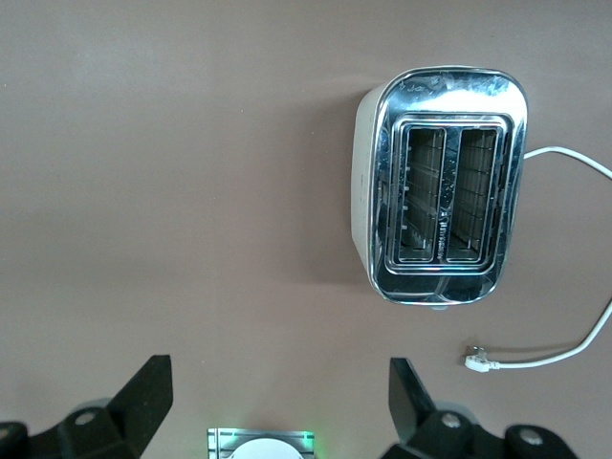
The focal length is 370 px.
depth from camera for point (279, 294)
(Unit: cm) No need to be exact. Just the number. 60
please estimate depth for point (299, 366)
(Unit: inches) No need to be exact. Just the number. 25
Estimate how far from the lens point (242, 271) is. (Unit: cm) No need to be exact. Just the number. 59
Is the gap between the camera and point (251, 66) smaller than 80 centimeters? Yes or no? yes
